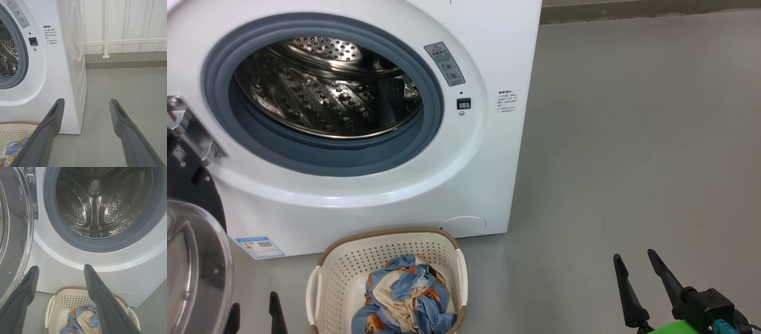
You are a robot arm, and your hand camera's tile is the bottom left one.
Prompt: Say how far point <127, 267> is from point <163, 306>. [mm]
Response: Straight line: 392 millimeters.

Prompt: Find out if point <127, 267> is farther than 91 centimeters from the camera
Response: No.

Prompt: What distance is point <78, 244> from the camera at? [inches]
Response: About 15.0 inches from the camera.

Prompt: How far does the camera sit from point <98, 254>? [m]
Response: Looks like 0.406 meters.

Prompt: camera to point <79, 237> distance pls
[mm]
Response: 381 millimeters, roughly.

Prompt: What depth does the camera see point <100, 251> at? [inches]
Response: Depth: 15.7 inches.

